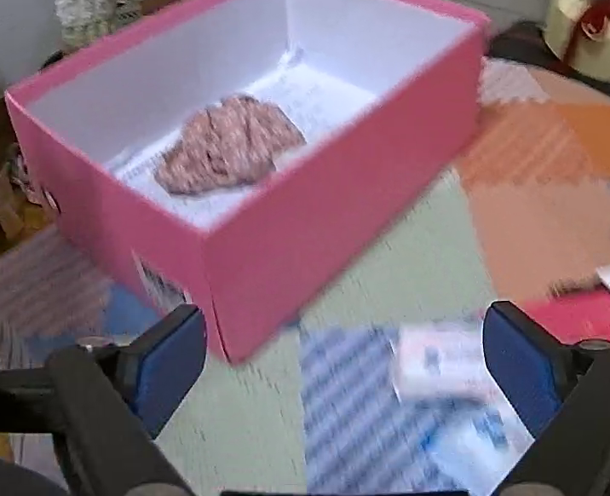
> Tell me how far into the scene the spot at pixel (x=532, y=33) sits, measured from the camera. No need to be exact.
Maybe 0.93 meters.
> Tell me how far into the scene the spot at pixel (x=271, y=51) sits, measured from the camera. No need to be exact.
Maybe 0.57 meters.
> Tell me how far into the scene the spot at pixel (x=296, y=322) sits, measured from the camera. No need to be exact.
Maybe 0.39 meters.
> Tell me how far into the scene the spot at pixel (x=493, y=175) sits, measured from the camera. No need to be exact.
Maybe 0.48 meters.
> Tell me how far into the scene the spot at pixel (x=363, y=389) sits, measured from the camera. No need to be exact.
Maybe 0.35 meters.
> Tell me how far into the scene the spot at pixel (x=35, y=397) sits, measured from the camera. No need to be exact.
Maybe 0.09 meters.
